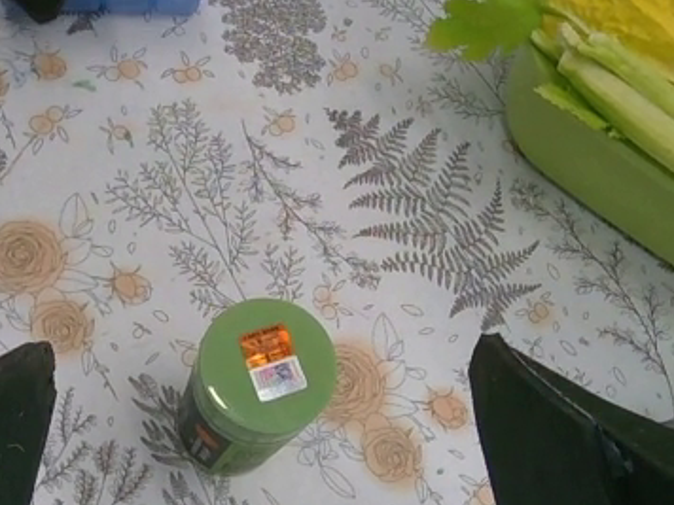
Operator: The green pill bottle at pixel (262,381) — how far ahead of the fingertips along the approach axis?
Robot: 5.3 centimeters
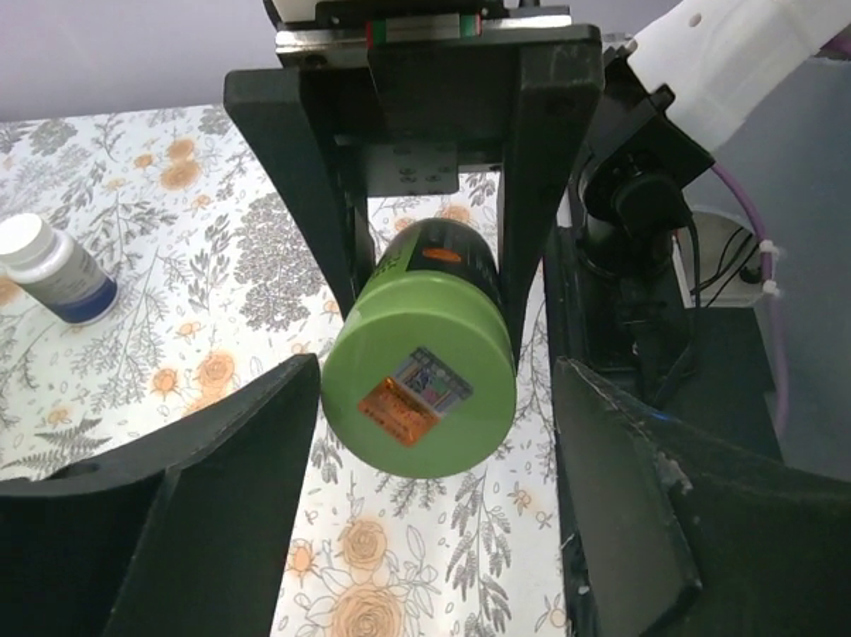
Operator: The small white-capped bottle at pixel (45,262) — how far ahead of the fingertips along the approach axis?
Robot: 19.3 centimeters
